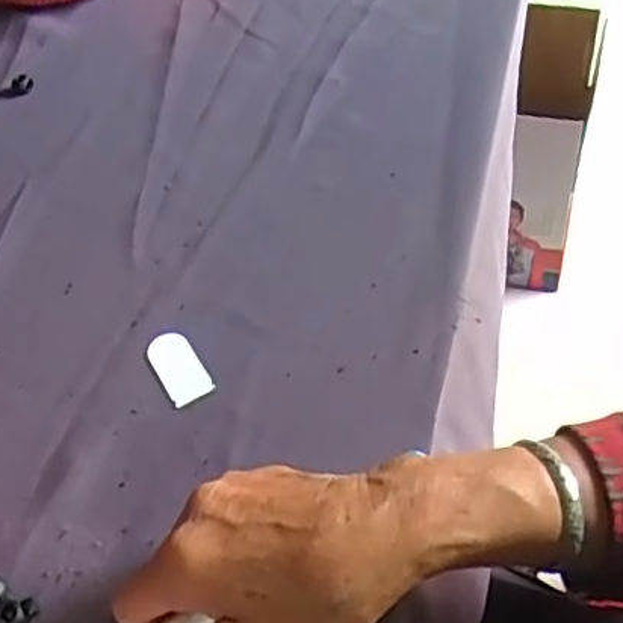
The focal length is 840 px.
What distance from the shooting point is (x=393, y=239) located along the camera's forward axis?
1.709 feet

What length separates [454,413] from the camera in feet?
1.467

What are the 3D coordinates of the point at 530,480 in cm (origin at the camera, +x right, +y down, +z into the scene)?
(8.6, 6.6, 33.3)

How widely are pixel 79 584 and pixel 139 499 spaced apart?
1.84 inches

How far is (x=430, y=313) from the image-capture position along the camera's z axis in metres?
0.481

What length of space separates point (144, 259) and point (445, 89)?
0.249 metres

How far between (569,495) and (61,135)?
425 millimetres

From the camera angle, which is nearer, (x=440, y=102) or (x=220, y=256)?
(x=220, y=256)

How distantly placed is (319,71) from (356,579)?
1.409ft

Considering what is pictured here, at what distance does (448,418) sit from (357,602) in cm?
15.1

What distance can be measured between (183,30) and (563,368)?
0.856 m

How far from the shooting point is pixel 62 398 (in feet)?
1.515

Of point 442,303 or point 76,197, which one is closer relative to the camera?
point 442,303

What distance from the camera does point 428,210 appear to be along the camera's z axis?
53.2 cm

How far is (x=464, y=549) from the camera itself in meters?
0.318

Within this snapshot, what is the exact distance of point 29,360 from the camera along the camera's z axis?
47.9 centimetres

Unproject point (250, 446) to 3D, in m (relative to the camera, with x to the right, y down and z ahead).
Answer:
(-0.031, 0.069, 0.438)

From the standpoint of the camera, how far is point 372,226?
0.525 metres

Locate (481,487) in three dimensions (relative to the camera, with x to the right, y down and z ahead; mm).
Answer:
(65, 67, 327)

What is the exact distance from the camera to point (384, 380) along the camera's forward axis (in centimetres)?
45.8

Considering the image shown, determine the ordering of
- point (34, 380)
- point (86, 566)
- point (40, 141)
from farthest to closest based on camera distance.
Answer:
point (40, 141), point (34, 380), point (86, 566)

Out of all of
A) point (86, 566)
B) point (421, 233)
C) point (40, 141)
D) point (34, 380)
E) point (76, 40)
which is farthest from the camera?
point (76, 40)

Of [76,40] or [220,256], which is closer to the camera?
[220,256]
